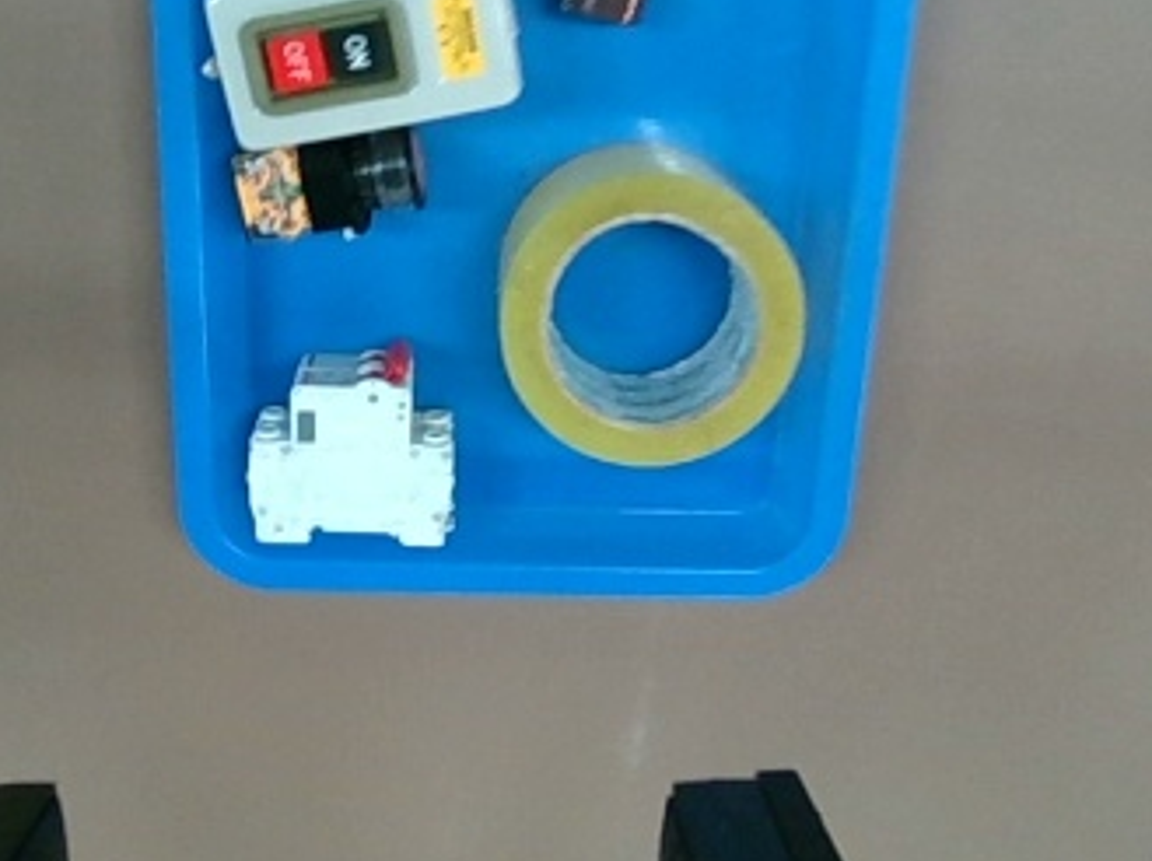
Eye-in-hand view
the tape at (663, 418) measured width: 10.7cm
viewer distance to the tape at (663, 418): 50.9cm
